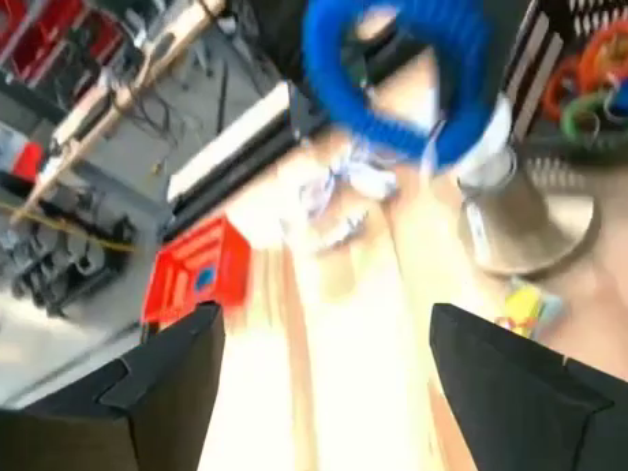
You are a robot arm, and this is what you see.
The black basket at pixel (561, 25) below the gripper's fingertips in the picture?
No.

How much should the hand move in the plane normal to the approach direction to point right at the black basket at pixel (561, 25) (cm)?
It's 22.0 cm right and 10.8 cm up in the gripper's frame.

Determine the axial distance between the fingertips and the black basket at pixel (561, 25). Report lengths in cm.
31.9 cm in the pointing direction.

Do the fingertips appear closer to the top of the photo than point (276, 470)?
Yes.

